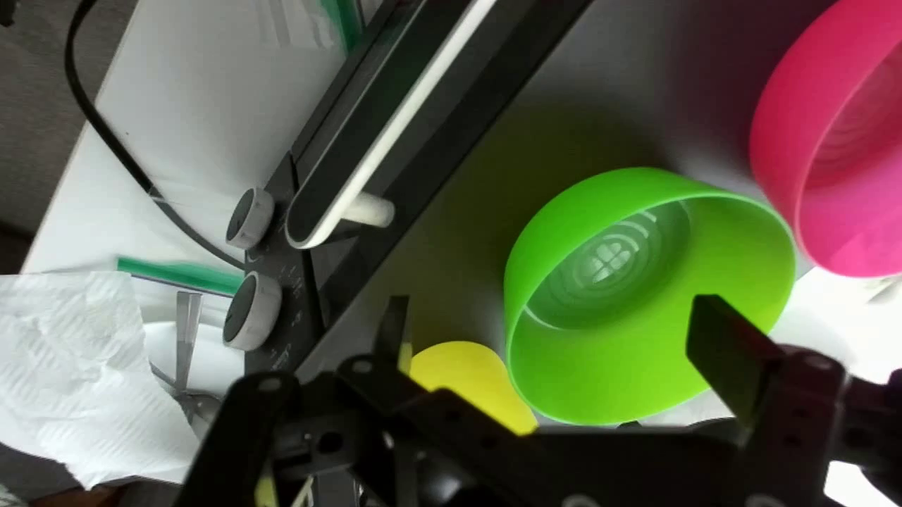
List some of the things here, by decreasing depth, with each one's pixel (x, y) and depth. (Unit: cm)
metal utensil: [206, 405]; 52.5 cm
white plate: [215, 366]; 50.6 cm
white paper towel: [79, 391]; 47.5 cm
metal utensil: [188, 304]; 44.9 cm
black cable: [313, 300]; 25.9 cm
green bowl: [600, 285]; 25.1 cm
yellow plastic object: [473, 370]; 23.7 cm
pink bowl: [884, 177]; 23.2 cm

